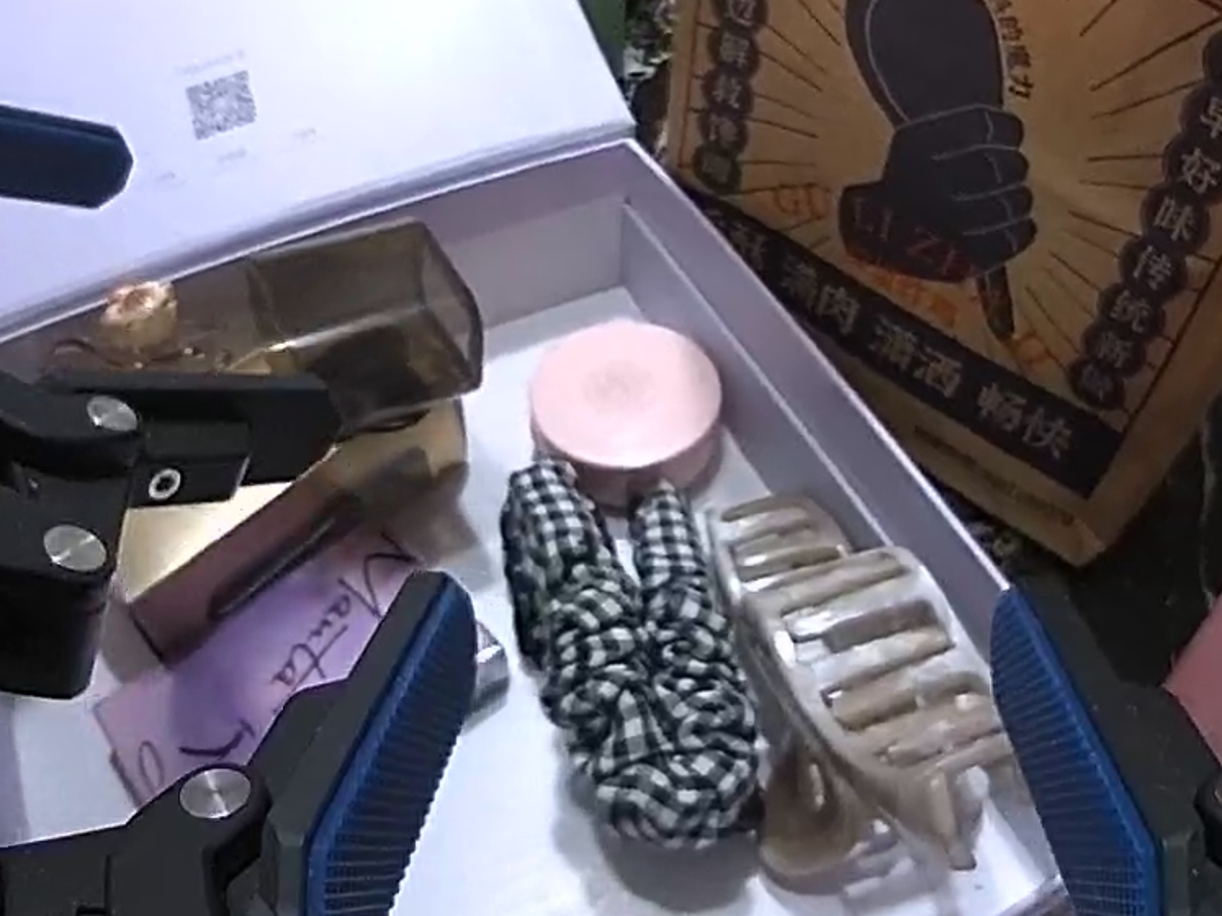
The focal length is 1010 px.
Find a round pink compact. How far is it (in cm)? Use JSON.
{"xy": [622, 396], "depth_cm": 26.0}
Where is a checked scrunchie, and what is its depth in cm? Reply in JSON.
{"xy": [632, 655], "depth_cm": 18.0}
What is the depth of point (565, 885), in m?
0.187
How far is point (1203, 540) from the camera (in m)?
0.261
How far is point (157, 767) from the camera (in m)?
0.178
